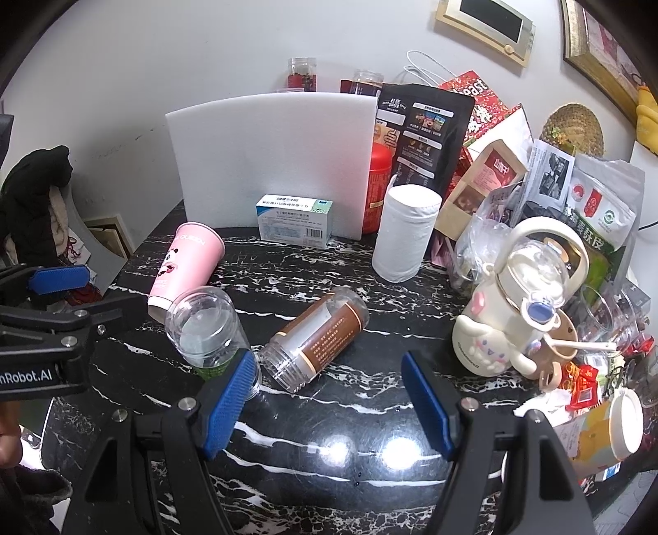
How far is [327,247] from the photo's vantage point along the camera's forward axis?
0.44 m

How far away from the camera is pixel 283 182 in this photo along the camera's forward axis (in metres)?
0.40

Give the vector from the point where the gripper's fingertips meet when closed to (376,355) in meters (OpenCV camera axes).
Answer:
(0.059, 0.051, 0.169)

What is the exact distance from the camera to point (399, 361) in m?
0.29

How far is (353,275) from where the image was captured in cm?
39.2

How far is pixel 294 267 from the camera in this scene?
1.319 ft

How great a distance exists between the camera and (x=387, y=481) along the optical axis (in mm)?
194

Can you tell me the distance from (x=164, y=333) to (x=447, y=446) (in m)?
0.36

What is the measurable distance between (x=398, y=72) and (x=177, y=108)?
0.57 metres

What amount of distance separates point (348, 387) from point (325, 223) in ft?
0.82

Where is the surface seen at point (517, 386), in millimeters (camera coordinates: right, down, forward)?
(263, 142, 255)

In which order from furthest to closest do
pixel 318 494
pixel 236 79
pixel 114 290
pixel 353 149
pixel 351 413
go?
pixel 236 79 > pixel 114 290 > pixel 353 149 > pixel 351 413 > pixel 318 494

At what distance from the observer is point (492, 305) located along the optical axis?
21.5 cm

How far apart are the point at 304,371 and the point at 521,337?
22.2 cm

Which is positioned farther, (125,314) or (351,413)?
(351,413)

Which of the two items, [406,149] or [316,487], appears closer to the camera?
[316,487]

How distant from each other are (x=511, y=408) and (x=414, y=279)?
0.25 m

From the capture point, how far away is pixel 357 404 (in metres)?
0.26

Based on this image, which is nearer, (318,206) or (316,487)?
(316,487)

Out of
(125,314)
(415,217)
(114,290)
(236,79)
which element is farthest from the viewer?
(236,79)

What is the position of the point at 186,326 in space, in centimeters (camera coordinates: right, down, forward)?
(-10.4, 3.1, 16.6)

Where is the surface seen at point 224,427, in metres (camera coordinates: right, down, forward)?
(-0.038, 0.053, 0.077)

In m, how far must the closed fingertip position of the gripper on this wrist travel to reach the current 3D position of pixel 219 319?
0.09

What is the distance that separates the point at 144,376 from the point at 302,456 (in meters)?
0.23

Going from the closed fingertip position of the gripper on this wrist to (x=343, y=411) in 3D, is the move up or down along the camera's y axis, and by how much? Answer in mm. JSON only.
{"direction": "down", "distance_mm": 102}

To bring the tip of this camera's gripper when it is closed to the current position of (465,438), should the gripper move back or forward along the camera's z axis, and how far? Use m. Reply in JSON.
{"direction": "back", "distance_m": 0.071}

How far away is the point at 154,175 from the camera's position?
0.62 m
